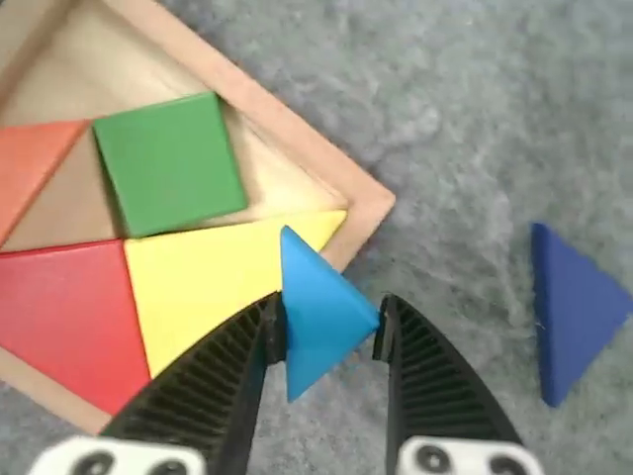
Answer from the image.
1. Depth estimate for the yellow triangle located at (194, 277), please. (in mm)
139 millimetres
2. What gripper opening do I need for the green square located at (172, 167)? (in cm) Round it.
4 centimetres
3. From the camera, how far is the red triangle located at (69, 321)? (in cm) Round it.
14 centimetres
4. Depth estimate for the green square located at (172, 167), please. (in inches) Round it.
5 inches
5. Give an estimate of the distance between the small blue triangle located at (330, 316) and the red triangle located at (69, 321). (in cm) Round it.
8 centimetres
